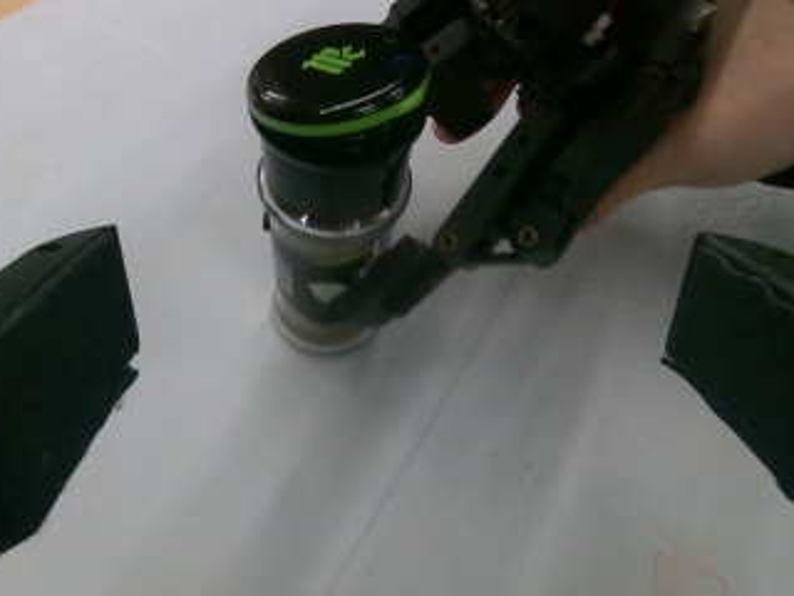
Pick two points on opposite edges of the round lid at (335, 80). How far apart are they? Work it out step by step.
Actual span ≈ 3.8 cm
Edges: (249, 80), (425, 80)
Span in pixels = 425 - 249 = 176 px
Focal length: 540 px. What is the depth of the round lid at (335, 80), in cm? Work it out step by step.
Distance from the camera = focal length · actual span / span in pixels = 540 · 3.8 / 176 = 11.7 cm
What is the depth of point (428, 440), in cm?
19.1
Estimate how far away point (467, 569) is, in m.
0.17
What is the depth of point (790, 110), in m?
0.16
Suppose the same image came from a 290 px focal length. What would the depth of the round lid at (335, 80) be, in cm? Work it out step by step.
Distance from the camera = focal length · actual span / span in pixels = 290 · 3.8 / 176 = 6.3 cm
